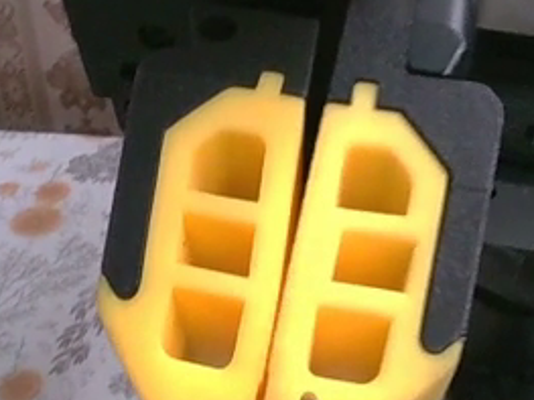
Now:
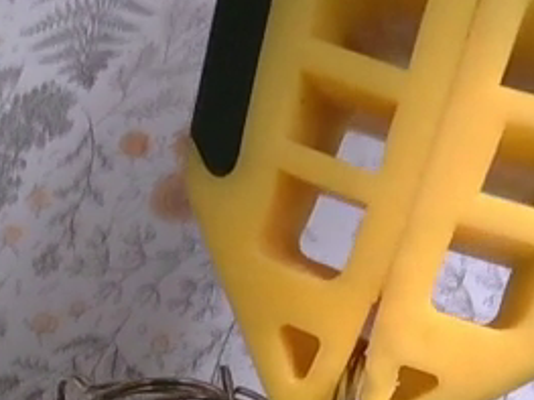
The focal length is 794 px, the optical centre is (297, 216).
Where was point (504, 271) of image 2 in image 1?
out of view
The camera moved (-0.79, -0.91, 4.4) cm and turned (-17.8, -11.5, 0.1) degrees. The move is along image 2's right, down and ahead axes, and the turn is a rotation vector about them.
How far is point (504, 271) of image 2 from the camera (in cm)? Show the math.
Same point in image 1: out of view, so can't triangulate
Depth ≈ 41.5 cm
